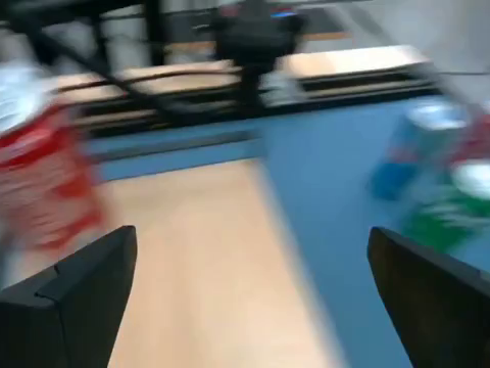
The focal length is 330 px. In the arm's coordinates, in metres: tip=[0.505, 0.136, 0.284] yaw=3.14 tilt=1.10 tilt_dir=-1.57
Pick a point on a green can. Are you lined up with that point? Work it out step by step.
Green can: at (483, 185)
Where the gripper would land if it went straight down: (241, 355)
Offset right in the picture ~ 0.249 m
Offset up in the picture ~ 0.163 m
Picture right, in the arm's axes = (cos(yaw), sin(yaw)) = (cos(3.14), sin(3.14)) = (-1.000, 0.002)
Picture up, in the arm's axes = (-sin(yaw), cos(yaw)) = (-0.002, -1.000)
Move = offset right * picture right + offset up * picture up = 0.249 * (-1.000, 0.002) + 0.163 * (-0.002, -1.000) = (-0.249, -0.163) m
New position = tip + move = (0.505, 0.136) + (-0.249, -0.163) = (0.256, -0.027) m
Length of the move = sqrt((-0.249)**2 + (-0.163)**2) = 0.298 m
Lined up (within 0.02 m)? 0.298 >= 0.02, so no
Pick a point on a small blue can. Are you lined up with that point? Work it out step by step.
Small blue can: at (436, 122)
Where the gripper would land if it went straight down: (241, 355)
Offset right in the picture ~ 0.231 m
Offset up in the picture ~ 0.247 m
Picture right, in the arm's axes = (cos(yaw), sin(yaw)) = (cos(3.14), sin(3.14)) = (-1.000, 0.002)
Picture up, in the arm's axes = (-sin(yaw), cos(yaw)) = (-0.002, -1.000)
Move = offset right * picture right + offset up * picture up = 0.231 * (-1.000, 0.002) + 0.247 * (-0.002, -1.000) = (-0.231, -0.247) m
New position = tip + move = (0.505, 0.136) + (-0.231, -0.247) = (0.274, -0.111) m
Length of the move = sqrt((-0.231)**2 + (-0.247)**2) = 0.338 m
Lined up (within 0.02 m)? 0.338 >= 0.02, so no
